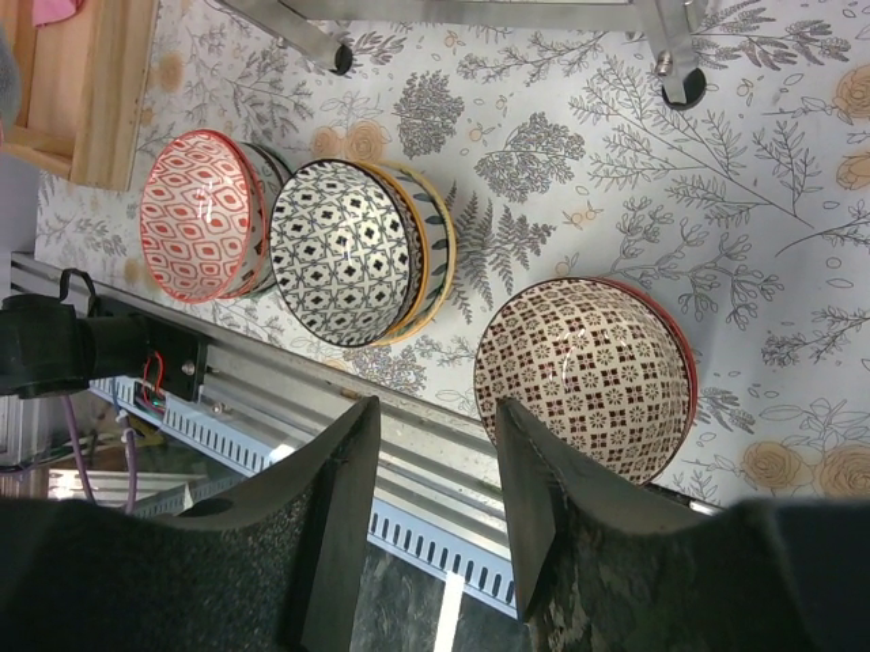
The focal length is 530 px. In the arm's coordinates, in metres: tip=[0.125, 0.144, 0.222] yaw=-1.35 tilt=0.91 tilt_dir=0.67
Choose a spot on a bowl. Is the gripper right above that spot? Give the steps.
Bowl: pixel (578, 349)
Where the gripper would land: (570, 351)
Gap right in the picture: about 0.004 m
Gap up in the picture: about 0.001 m
Picture right, in the arm's axes = (cos(yaw), sin(yaw)) = (cos(-1.35), sin(-1.35)) = (0.219, -0.976)
Picture up, in the arm's axes = (-sin(yaw), cos(yaw)) = (0.976, 0.219)
Move = gap right * picture right + gap up * picture up = 0.004 * (0.219, -0.976) + 0.001 * (0.976, 0.219) = (0.002, -0.004) m
Target = tip + move = (0.125, 0.144) + (0.002, -0.004) = (0.127, 0.140) m
Distance to move = sqrt(0.002^2 + (-0.004)^2) = 0.004 m
Lined up (within 0.02 m)? 0.004 < 0.02, so yes
